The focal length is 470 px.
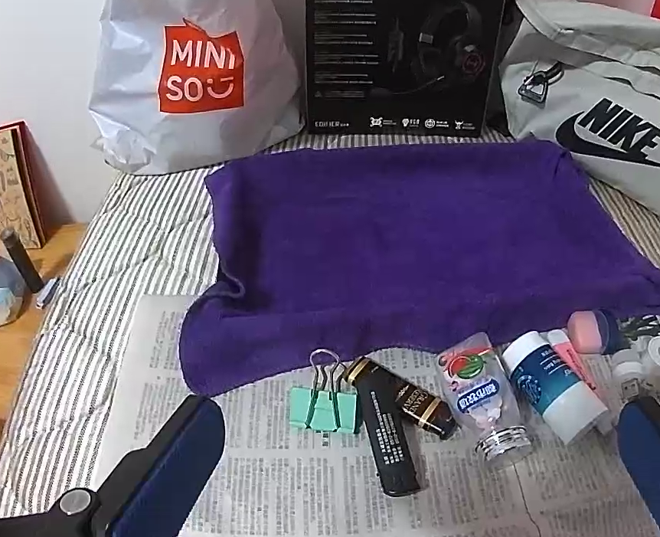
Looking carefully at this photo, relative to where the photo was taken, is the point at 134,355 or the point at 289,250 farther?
the point at 289,250

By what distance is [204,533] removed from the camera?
0.236 m

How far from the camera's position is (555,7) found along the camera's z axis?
0.393 meters

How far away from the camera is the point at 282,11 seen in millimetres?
463

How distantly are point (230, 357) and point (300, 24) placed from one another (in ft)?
1.204

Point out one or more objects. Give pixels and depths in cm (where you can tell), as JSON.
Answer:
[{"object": "clear bottle", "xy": [485, 408]}, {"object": "black stick", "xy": [392, 446], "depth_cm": 25.8}, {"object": "green binder clip", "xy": [321, 408], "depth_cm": 28.5}]

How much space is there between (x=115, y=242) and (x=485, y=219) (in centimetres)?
35.7

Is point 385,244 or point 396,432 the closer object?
point 396,432

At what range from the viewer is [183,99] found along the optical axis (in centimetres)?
42.1

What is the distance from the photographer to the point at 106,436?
0.934 ft

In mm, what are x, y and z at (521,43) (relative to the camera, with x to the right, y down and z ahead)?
(198, -247, 435)

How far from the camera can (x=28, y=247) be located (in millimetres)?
713

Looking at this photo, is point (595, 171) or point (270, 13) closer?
point (270, 13)

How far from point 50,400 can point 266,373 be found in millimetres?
179

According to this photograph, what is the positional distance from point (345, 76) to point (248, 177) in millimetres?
162

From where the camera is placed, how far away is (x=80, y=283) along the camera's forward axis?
0.394 meters

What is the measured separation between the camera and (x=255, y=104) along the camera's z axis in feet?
1.498

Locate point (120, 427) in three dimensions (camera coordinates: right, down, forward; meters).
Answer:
(-0.148, 0.107, 0.289)
